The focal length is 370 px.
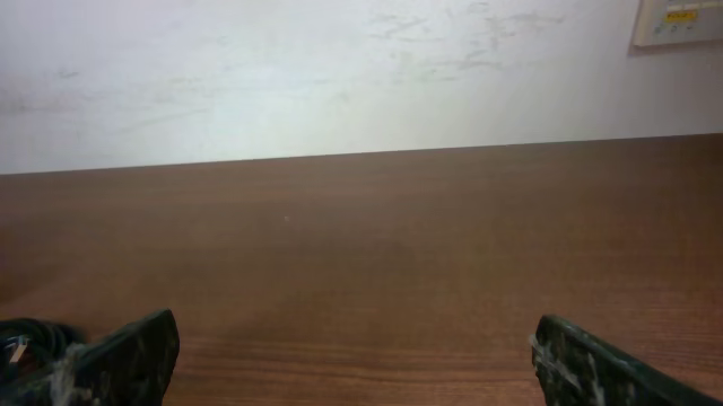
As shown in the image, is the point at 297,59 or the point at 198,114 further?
the point at 198,114

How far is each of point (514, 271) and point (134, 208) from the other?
51.7cm

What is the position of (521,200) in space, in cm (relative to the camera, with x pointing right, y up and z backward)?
(20.2, 0.1, -45.5)

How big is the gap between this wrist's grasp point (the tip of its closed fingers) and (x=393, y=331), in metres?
0.221

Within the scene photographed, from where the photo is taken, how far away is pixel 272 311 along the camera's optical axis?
1.095 feet

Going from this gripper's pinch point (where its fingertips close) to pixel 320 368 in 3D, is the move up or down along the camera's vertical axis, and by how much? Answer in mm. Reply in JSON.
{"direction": "down", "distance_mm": 93}

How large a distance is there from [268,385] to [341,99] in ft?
1.433

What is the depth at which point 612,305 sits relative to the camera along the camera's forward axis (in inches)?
11.94

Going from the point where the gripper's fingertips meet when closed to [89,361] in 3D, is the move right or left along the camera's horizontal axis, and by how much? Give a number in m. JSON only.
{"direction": "left", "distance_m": 0.049}

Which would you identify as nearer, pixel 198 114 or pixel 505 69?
pixel 505 69

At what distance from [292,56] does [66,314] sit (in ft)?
1.416

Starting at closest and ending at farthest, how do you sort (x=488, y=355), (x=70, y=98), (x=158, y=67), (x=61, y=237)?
(x=488, y=355), (x=61, y=237), (x=158, y=67), (x=70, y=98)

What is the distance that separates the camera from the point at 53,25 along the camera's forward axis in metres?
0.568

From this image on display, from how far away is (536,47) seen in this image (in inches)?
20.71

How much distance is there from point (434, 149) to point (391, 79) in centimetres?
13.5

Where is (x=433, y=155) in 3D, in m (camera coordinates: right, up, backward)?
(0.121, 0.075, -0.597)

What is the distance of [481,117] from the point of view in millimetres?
583

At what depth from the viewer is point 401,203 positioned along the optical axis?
477 millimetres

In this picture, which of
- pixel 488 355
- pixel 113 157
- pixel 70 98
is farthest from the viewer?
pixel 113 157

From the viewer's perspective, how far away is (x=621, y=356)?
0.070 m

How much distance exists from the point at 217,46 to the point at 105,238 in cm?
32.1

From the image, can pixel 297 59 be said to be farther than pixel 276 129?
No

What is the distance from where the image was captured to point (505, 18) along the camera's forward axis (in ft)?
1.674

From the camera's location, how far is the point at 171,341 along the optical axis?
93 mm

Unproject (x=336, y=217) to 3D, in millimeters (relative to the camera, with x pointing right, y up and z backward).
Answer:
(-28, -20, -462)

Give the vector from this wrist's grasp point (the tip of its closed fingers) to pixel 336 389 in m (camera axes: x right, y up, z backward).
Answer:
(-0.016, -0.100, -0.167)

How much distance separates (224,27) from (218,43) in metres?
0.026
